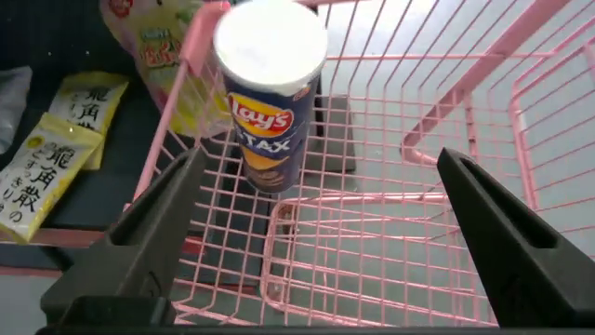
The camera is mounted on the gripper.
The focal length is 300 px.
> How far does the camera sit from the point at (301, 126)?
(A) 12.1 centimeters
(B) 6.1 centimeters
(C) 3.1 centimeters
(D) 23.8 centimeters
(D) 23.8 centimeters
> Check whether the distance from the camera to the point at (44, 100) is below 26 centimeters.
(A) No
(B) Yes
(A) No
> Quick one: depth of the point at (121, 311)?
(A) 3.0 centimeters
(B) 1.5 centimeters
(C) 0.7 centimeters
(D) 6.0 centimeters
(D) 6.0 centimeters
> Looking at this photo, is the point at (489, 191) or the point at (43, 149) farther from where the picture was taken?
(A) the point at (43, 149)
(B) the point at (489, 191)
(A) the point at (43, 149)
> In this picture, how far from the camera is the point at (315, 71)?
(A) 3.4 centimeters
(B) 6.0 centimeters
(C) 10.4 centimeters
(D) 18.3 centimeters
(D) 18.3 centimeters
